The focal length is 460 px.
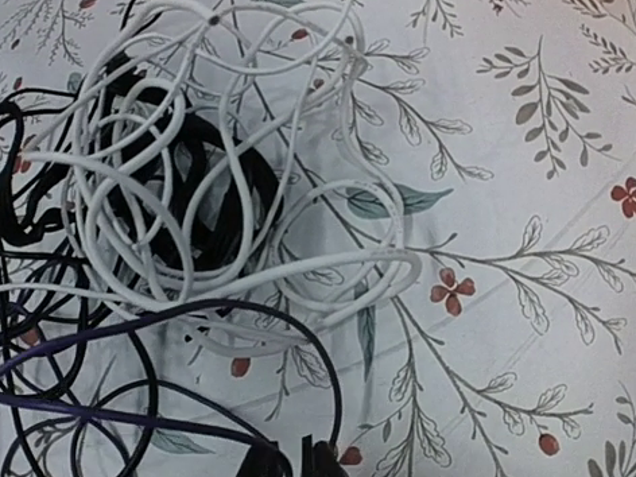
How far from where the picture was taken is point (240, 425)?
0.130 m

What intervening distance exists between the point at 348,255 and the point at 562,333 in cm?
7.3

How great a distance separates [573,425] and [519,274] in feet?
0.169

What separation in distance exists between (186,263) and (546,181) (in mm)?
121

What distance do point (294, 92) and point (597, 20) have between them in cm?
14.7

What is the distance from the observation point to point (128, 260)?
0.110 m

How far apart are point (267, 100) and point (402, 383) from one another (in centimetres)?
11.2

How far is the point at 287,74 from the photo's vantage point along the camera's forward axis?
0.172m

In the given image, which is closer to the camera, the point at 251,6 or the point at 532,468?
the point at 532,468

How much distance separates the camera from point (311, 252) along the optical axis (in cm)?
14.6

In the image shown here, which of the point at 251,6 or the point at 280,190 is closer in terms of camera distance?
the point at 280,190

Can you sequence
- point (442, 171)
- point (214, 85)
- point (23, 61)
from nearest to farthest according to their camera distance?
point (442, 171)
point (214, 85)
point (23, 61)

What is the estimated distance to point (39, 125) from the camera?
178 mm

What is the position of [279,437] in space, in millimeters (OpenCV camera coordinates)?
(-11, 59, 128)

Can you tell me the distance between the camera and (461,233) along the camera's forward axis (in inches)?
5.67

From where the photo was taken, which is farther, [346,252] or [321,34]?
[321,34]

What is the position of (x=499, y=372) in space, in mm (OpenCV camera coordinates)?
(55, 41, 128)

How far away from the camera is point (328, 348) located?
0.136 metres

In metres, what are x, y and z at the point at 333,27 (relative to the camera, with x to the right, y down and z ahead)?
(0.007, -0.082, 0.167)

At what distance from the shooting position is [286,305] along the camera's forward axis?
0.463 ft

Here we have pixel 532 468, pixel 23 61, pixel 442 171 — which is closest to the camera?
pixel 532 468

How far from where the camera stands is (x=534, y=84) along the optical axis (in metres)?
0.161
